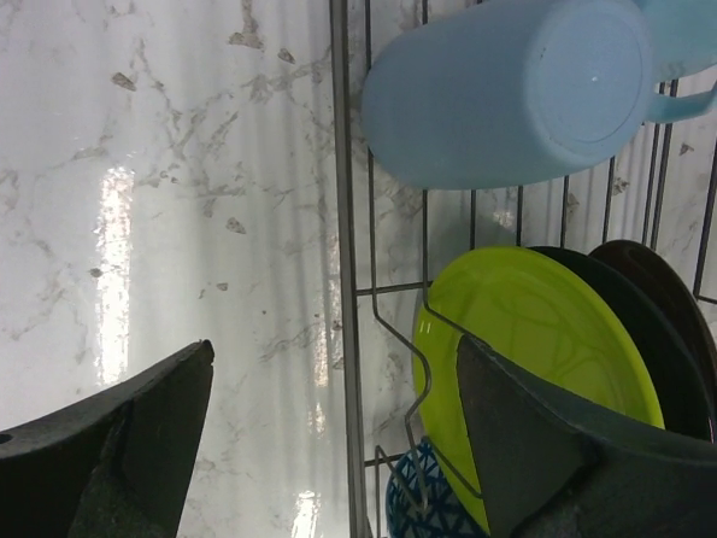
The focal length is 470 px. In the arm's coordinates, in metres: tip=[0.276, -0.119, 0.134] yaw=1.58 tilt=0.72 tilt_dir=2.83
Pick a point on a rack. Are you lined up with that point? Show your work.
Rack: at (657, 144)
Going straight down, the gripper lands at: (276, 281)
Gap right in the image ≈ 0.254 m
Gap up in the image ≈ 0.080 m
Image right, in the arm's axes = (cos(yaw), sin(yaw)) = (cos(1.58), sin(1.58)) = (-0.009, 1.000)
Image up, in the arm's axes = (-sin(yaw), cos(yaw)) = (-1.000, -0.009)
Move = gap right × image right + gap up × image up = 0.254 × (-0.009, 1.000) + 0.080 × (-1.000, -0.009) = (-0.082, 0.253) m
New position = tip + move = (0.276, -0.119) + (-0.082, 0.253) = (0.194, 0.134) m
Distance to move = √((-0.082)² + 0.253²) = 0.266 m
Lined up (within 0.02 m)? 0.266 ≥ 0.02, so no
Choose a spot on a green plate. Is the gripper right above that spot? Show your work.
Green plate: at (512, 296)
Going straight down, the gripper lands at: (276, 281)
Gap right in the image ≈ 0.095 m
Gap up in the image ≈ 0.003 m
Image right, in the arm's axes = (cos(yaw), sin(yaw)) = (cos(1.58), sin(1.58)) = (-0.009, 1.000)
Image up, in the arm's axes = (-sin(yaw), cos(yaw)) = (-1.000, -0.009)
Move = gap right × image right + gap up × image up = 0.095 × (-0.009, 1.000) + 0.003 × (-1.000, -0.009) = (-0.004, 0.095) m
New position = tip + move = (0.276, -0.119) + (-0.004, 0.095) = (0.272, -0.024) m
Distance to move = √((-0.004)² + 0.095²) = 0.095 m
Lined up (within 0.02 m)? 0.095 ≥ 0.02, so no
